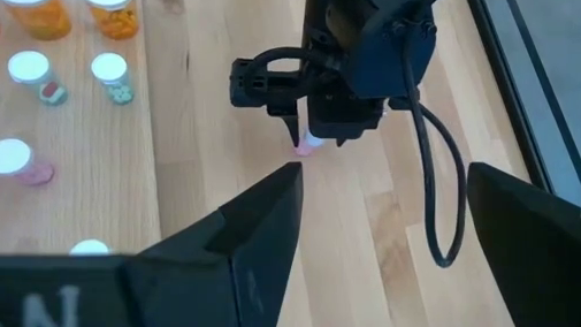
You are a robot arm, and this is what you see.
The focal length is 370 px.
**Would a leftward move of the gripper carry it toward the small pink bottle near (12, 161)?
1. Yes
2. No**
1

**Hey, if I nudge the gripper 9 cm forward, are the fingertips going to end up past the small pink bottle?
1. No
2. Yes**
1

